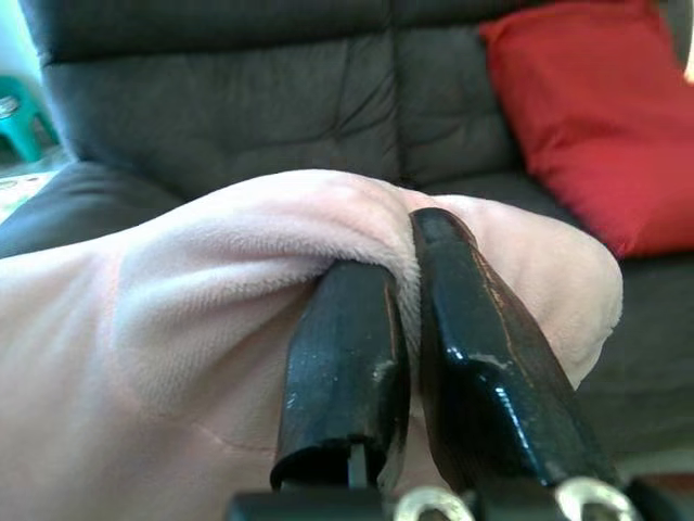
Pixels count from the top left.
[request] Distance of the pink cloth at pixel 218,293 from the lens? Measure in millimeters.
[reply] 79 mm
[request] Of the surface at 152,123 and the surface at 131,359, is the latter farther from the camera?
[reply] no
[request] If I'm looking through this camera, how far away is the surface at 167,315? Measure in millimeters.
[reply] 83 mm
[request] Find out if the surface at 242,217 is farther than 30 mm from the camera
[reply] yes
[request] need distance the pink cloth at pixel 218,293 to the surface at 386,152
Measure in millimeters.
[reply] 896 mm
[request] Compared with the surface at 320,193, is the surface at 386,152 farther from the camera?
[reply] yes
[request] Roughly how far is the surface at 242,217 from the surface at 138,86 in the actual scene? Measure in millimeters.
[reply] 899 mm
